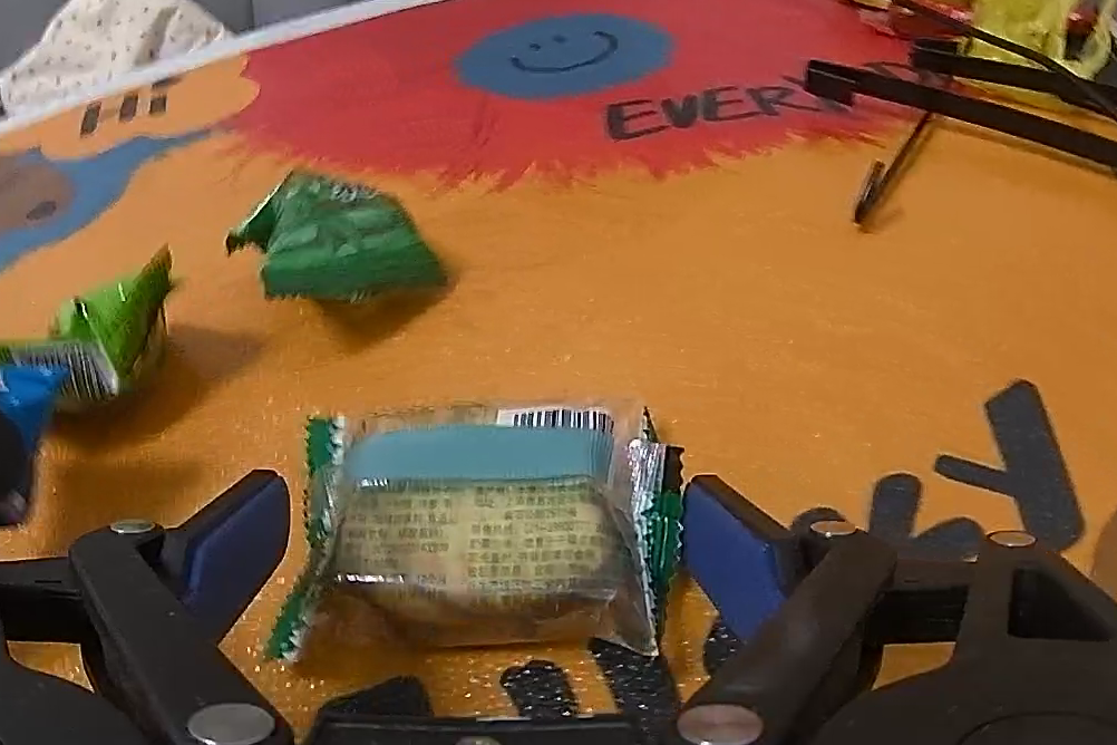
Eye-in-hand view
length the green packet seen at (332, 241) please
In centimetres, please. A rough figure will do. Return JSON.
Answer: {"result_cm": 6}
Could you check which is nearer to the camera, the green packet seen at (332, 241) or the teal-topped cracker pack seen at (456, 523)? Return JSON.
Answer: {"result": "teal-topped cracker pack"}
